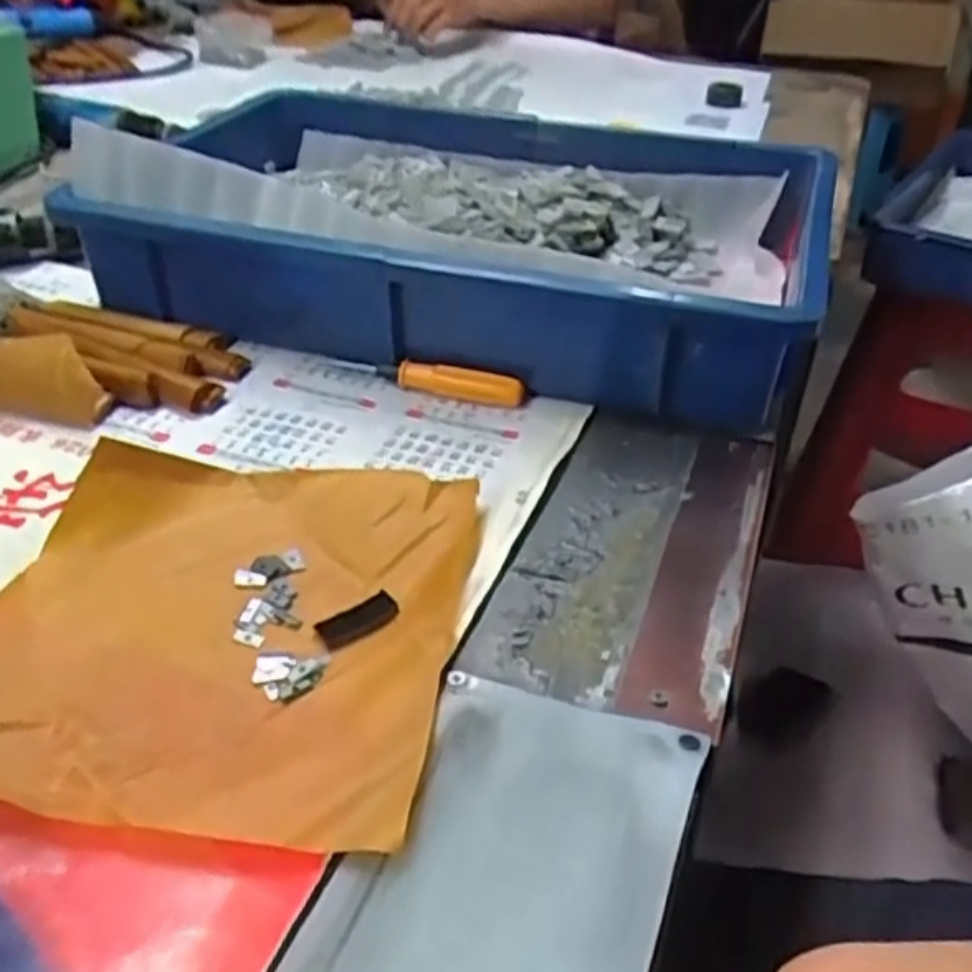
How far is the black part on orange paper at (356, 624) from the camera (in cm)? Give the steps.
Edge pixels: (320, 641), (396, 602)
Actual span ≈ 3.4 cm
Apparent span = √((396 - 320)² + (641 - 602)²) = 85 px
Focal length ≈ 950 px
Distance from the camera = focal length · actual span / apparent span = 950 · 3.4 / 85 = 38.0 cm
